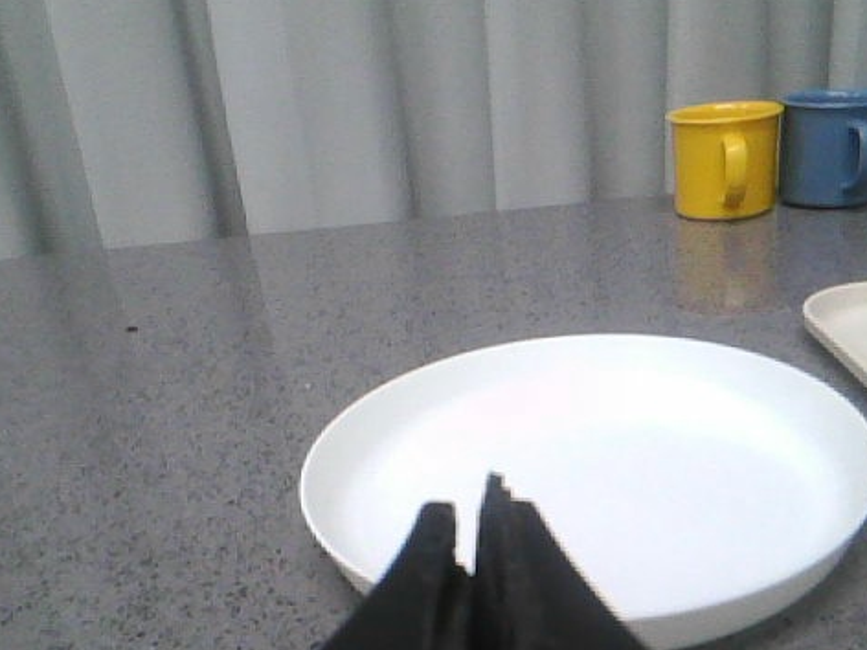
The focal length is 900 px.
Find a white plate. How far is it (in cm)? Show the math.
Pixel: (601, 458)
Edges: (327, 426), (858, 530)
Size in the image = sqrt((858 - 327)**2 + (530 - 426)**2) = 541 px
True size ~ 17.9 cm
Depth = focal length * true size / size in the image = 900 * 17.9 / 541 = 29.8 cm
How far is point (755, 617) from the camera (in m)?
0.23
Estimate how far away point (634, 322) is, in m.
0.46
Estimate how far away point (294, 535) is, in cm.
29.9
